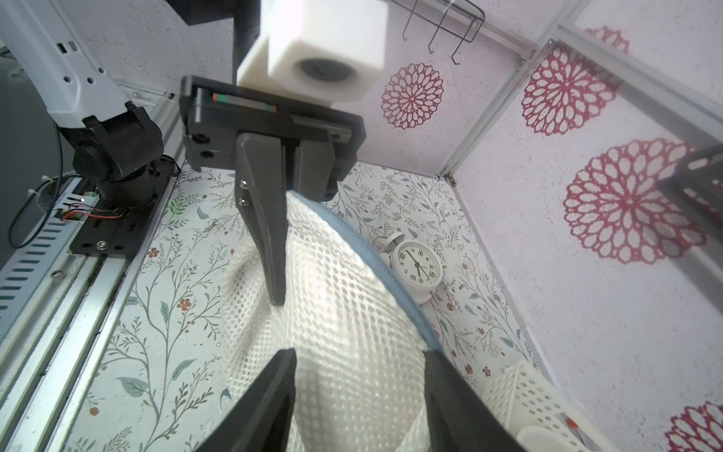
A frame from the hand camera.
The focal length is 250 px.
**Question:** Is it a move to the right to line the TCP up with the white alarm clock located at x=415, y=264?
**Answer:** Yes

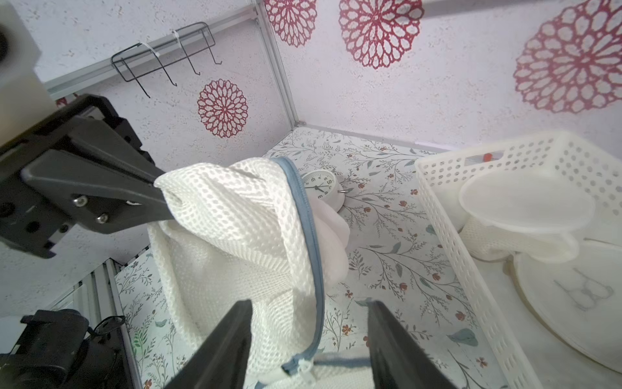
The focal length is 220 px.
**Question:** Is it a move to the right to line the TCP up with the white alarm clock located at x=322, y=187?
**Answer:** Yes

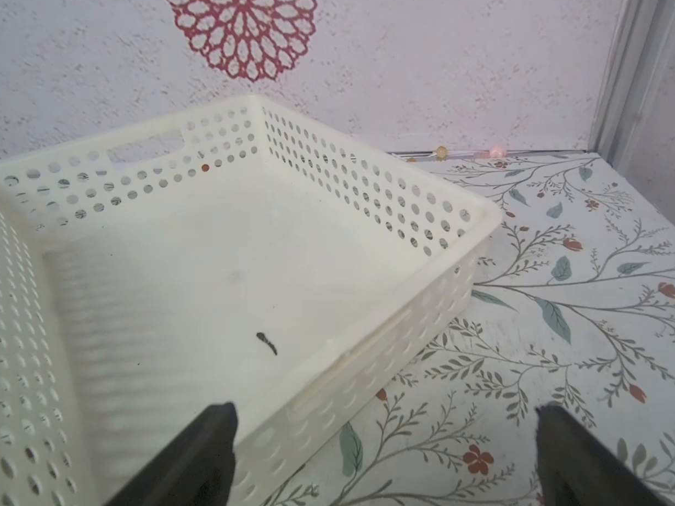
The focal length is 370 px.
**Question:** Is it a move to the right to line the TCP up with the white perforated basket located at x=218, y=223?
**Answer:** No

